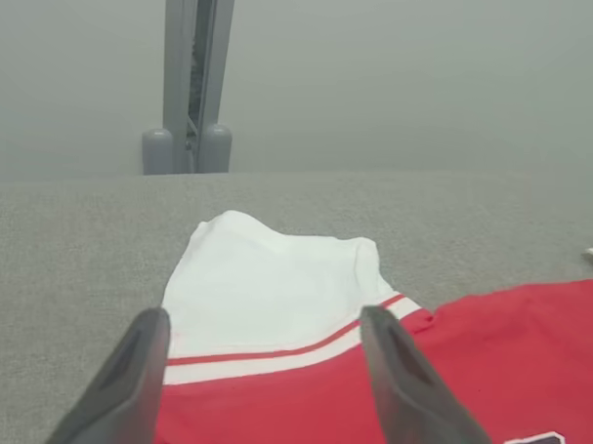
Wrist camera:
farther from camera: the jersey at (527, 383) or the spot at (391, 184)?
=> the spot at (391, 184)
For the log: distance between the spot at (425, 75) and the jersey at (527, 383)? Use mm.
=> roughly 487 mm
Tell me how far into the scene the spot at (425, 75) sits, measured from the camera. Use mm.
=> roughly 659 mm
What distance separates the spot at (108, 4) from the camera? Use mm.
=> roughly 483 mm
